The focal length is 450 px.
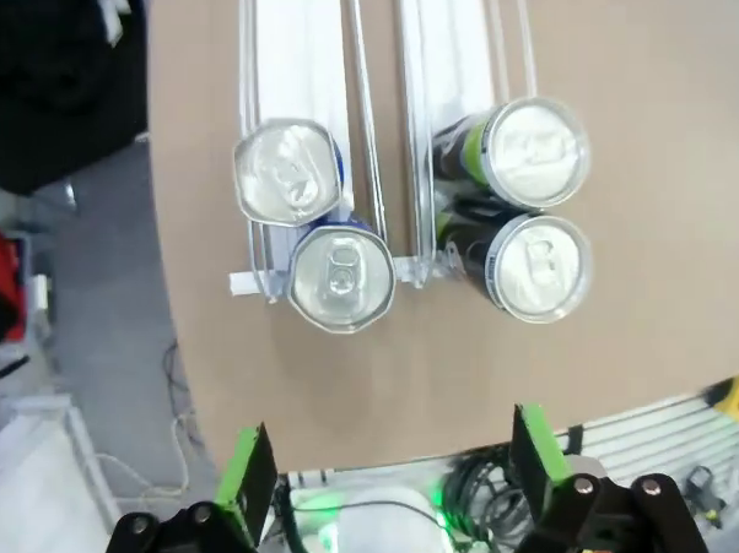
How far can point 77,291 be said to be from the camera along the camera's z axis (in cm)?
119.2

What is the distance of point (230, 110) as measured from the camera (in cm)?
31.6

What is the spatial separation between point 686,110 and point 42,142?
3.570 ft

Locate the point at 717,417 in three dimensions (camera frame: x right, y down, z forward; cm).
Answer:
(61.9, 24.7, 59.2)

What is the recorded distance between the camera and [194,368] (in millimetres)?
353

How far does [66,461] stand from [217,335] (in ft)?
4.606

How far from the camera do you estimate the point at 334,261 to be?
0.667 feet

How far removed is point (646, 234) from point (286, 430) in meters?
0.380

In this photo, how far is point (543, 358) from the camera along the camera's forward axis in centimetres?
38.2

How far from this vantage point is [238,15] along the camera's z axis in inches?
11.82

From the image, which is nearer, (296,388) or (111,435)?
(296,388)

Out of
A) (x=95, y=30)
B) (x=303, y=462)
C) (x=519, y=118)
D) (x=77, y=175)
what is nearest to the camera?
(x=519, y=118)

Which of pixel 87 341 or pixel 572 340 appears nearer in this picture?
pixel 572 340

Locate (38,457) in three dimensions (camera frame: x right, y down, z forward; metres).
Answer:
(-1.075, 0.580, 1.076)

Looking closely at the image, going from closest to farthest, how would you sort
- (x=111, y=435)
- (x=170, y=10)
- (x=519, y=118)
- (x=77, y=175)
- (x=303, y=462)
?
(x=519, y=118)
(x=170, y=10)
(x=303, y=462)
(x=77, y=175)
(x=111, y=435)

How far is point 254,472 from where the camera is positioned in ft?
0.377

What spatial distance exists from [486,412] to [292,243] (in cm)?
22.9

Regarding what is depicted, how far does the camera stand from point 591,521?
0.257 feet

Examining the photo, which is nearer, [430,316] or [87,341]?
[430,316]

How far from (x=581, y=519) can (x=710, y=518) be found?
95.2 centimetres

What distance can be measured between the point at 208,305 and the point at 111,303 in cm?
108.8

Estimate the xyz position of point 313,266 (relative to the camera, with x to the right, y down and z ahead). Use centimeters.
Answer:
(-2.6, -0.5, 20.3)

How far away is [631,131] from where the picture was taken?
34.8cm
